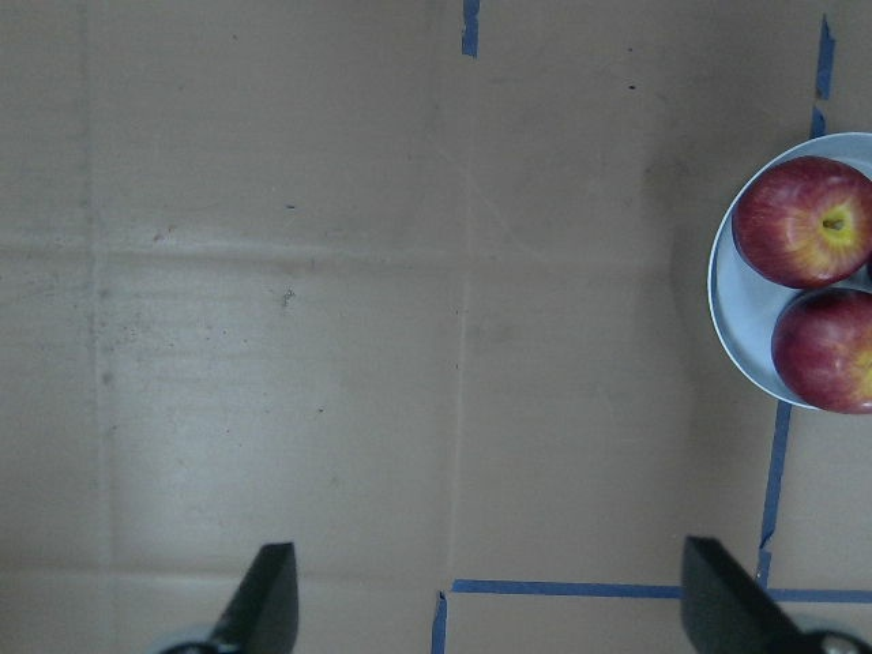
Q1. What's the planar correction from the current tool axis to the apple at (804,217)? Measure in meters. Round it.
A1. right: 0.19 meters, then up: 0.10 meters

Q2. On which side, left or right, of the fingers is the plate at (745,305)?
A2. right

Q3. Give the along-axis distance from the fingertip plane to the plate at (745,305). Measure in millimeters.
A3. 277 millimeters

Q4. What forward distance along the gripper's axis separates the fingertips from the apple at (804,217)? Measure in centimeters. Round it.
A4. 21 centimeters

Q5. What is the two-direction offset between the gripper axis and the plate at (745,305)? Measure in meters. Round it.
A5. right: 0.19 meters, then up: 0.05 meters

